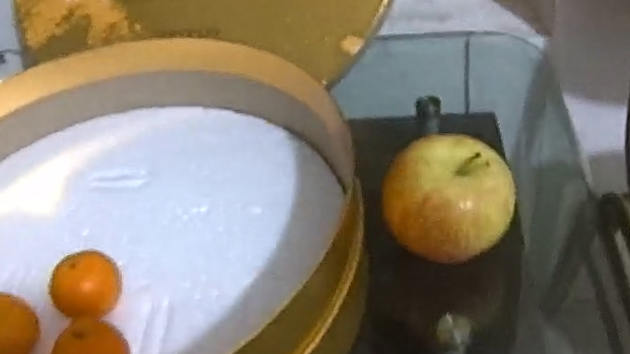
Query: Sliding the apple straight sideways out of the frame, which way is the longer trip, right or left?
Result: left
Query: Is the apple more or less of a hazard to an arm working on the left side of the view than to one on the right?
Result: less
